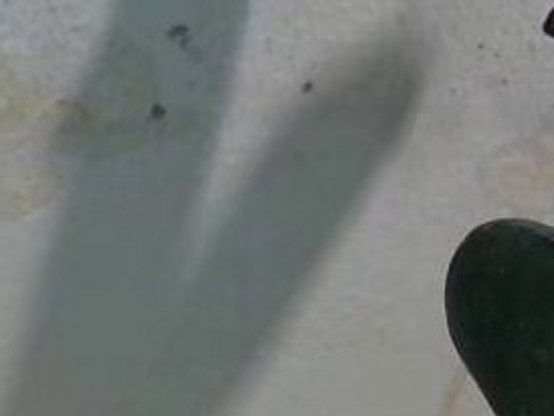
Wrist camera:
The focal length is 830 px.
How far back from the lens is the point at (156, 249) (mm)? About 277 mm.
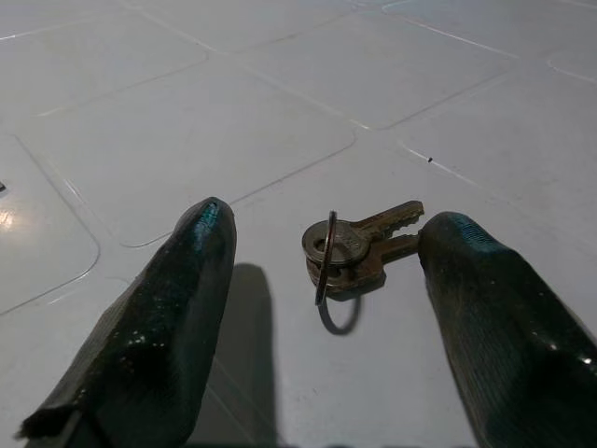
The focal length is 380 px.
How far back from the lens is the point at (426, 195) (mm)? About 139 mm.
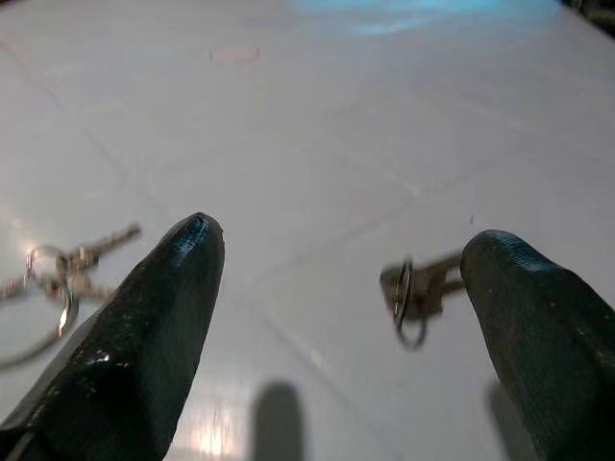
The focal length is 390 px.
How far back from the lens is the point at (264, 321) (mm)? About 160 mm.
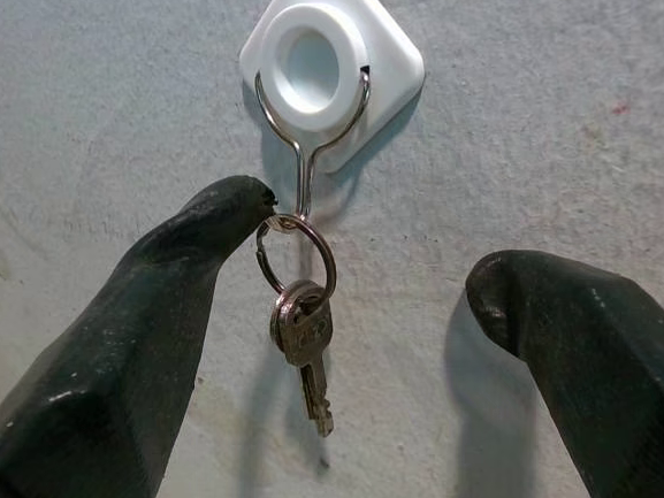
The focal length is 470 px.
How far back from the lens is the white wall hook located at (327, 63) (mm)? About 128 mm.
